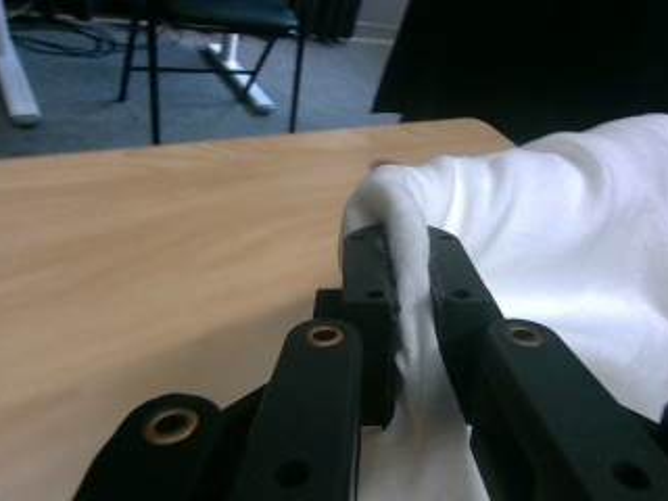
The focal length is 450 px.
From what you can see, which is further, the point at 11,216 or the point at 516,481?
the point at 11,216

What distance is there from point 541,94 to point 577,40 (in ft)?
0.461

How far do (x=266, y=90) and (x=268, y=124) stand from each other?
26.1cm

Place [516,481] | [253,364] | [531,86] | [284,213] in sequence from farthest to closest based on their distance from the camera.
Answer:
1. [531,86]
2. [284,213]
3. [253,364]
4. [516,481]

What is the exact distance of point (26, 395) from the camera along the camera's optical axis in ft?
0.721

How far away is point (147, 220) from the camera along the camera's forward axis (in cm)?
32.3

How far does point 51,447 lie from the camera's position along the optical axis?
20.6 centimetres

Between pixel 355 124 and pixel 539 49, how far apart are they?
870mm

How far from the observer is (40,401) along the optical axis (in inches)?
8.64

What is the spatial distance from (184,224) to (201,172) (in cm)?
6.8

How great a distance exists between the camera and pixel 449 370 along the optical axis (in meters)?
0.079

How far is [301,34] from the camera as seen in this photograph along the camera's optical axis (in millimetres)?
1345

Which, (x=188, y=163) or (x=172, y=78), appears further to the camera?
(x=172, y=78)

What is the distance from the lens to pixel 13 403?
0.216 metres

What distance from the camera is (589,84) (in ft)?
3.370

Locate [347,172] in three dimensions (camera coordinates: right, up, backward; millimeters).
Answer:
(14, 76, -441)

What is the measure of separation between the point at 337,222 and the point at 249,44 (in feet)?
6.400

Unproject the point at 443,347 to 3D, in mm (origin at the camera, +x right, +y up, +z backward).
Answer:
(19, -17, -79)

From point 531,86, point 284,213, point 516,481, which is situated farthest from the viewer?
point 531,86

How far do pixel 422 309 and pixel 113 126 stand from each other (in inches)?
62.50

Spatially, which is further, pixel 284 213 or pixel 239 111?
pixel 239 111

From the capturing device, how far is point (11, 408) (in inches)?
8.44

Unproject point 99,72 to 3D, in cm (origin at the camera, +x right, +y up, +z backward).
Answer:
(-84.2, 64.1, -165.8)
